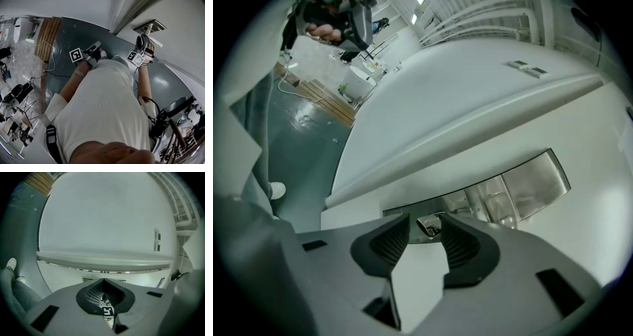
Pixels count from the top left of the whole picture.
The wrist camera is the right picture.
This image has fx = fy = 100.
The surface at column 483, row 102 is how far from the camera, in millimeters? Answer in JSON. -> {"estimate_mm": 233}
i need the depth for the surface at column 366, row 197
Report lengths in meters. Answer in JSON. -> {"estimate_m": 0.250}
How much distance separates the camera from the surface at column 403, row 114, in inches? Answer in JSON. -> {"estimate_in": 17.1}
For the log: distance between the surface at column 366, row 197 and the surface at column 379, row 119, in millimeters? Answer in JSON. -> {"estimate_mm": 535}
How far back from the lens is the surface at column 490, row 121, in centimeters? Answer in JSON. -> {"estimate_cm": 18.5}
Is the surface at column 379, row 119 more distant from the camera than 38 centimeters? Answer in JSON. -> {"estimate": true}
